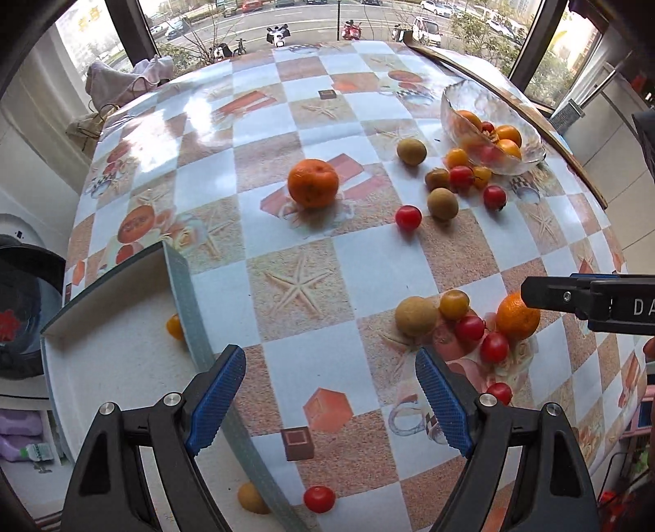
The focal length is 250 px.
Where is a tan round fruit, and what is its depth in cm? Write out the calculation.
Location: (417, 314)
Opposite edges: (408, 335), (422, 297)
Size in the image = sqrt((422 - 408)^2 + (335 - 297)^2) = 40 px
True size: about 2.5 cm
Distance from the camera = focal length * true size / size in the image = 250 * 2.5 / 40 = 15.6 cm
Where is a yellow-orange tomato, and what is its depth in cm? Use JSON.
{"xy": [455, 157], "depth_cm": 19.6}
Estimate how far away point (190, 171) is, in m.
0.208
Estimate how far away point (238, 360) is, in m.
0.103
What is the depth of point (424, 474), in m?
0.133
